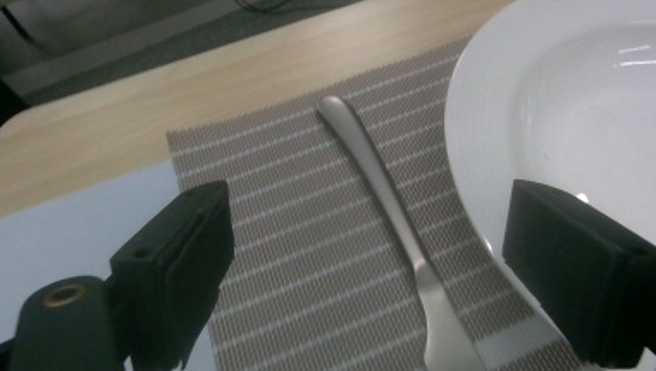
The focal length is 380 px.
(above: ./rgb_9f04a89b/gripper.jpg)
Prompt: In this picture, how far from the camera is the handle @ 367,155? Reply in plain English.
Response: The distance between the camera and the handle @ 367,155 comes out to 0.188 m.

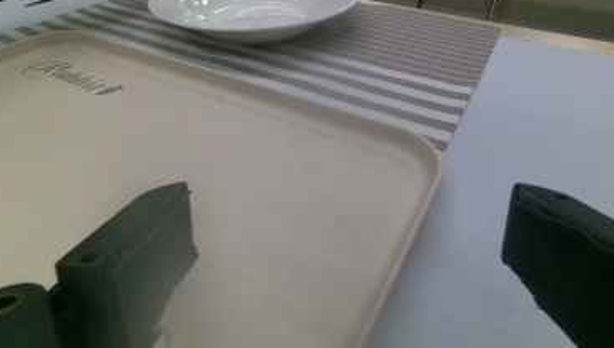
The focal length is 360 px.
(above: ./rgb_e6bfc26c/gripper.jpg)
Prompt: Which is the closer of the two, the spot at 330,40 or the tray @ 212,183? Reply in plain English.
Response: Of the spot at 330,40 and the tray @ 212,183, the shallower in depth is the tray @ 212,183.

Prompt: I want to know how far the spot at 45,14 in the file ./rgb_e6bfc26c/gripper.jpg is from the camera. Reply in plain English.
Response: The spot at 45,14 in the file ./rgb_e6bfc26c/gripper.jpg has a depth from the camera of 0.418 m.

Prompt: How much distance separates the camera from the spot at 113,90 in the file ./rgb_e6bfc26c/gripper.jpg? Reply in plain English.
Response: The z-distance from the camera to the spot at 113,90 in the file ./rgb_e6bfc26c/gripper.jpg is 0.282 m.

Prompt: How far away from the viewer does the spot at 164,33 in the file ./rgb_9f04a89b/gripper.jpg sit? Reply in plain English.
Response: From the look of it, the spot at 164,33 in the file ./rgb_9f04a89b/gripper.jpg is 1.178 m from the camera.

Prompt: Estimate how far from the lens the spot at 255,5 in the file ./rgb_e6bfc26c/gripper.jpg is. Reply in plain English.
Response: The spot at 255,5 in the file ./rgb_e6bfc26c/gripper.jpg is at a depth of 0.414 m.

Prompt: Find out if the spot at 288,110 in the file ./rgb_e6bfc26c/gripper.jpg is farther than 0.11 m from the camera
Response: yes

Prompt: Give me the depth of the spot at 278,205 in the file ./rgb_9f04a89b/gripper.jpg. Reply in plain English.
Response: Seen from the camera, the spot at 278,205 in the file ./rgb_9f04a89b/gripper.jpg lies at a depth of 0.184 m.

